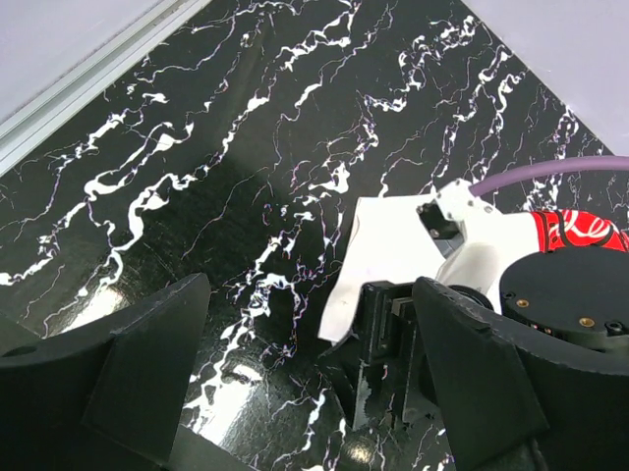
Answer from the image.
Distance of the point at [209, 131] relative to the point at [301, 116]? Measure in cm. about 10.8 cm
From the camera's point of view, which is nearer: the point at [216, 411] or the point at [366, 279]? the point at [216, 411]
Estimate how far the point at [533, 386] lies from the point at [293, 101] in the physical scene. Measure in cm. about 41.6 cm
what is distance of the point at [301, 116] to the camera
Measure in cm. about 43.9 cm
